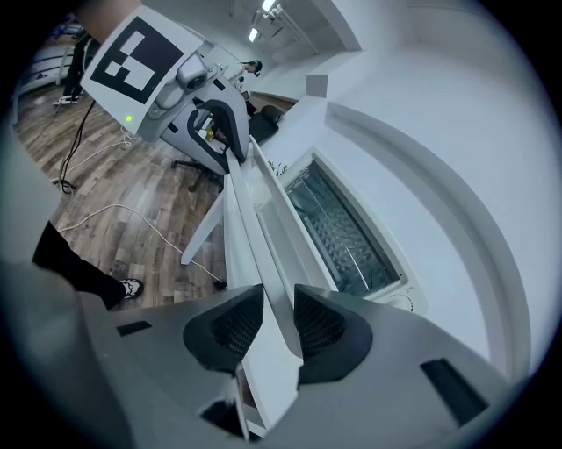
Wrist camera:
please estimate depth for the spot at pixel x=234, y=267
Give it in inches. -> 9.9 inches from the camera.
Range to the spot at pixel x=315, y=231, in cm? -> Roughly 49.6 centimeters.
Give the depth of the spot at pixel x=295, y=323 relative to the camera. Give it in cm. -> Looks like 9.6 centimeters.
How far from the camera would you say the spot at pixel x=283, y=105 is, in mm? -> That's 1791 millimeters.
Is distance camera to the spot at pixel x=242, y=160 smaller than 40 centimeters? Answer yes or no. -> yes
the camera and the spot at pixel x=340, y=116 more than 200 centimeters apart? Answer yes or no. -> no
